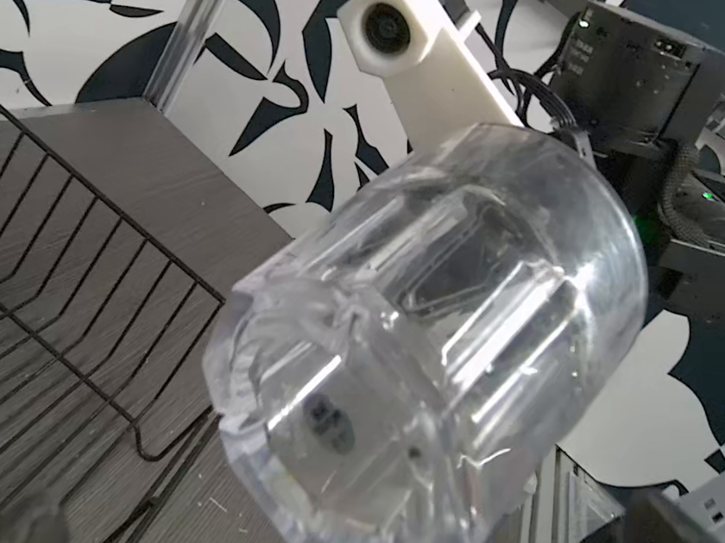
what is distance of the point at (249, 109) to the camera
=> roughly 86.5cm
The point at (27, 409) and the point at (249, 109): distance?
=> roughly 55.5cm
What is the depth value of the point at (276, 191)?
=> roughly 89.3cm
Relative to the camera, is the point at (495, 198) farther off than the point at (616, 114)? Reply YES or NO.
=> NO
Please compare the point at (343, 225) and the point at (1, 521) and say which is nearer to the camera.
=> the point at (1, 521)
Can you estimate how far the point at (343, 225) is from the point at (1, 521)?
=> roughly 8.0cm
Report the depth value at the point at (27, 409).
=> roughly 42.6cm
